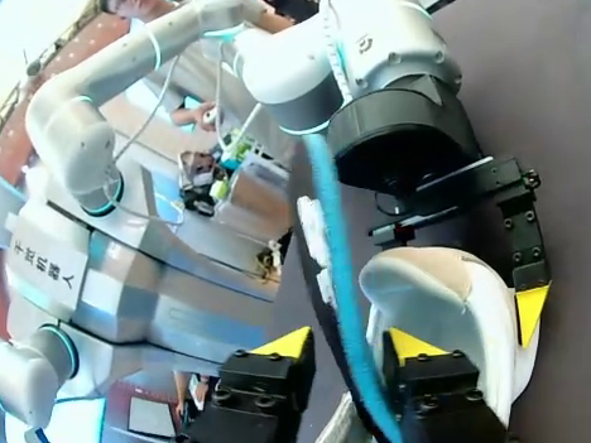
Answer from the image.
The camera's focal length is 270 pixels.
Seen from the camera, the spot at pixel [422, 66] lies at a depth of 15 centimetres.
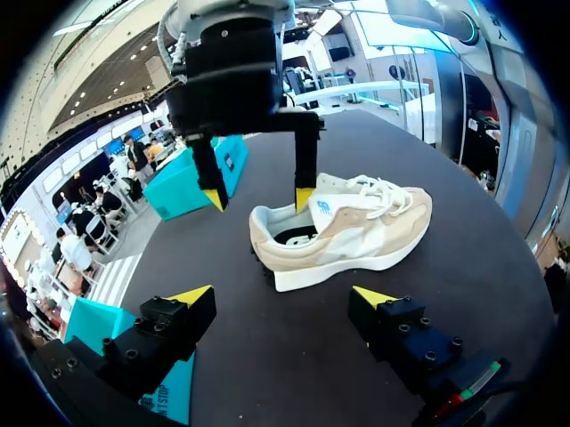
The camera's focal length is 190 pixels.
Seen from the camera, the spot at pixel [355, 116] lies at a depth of 80 centimetres.
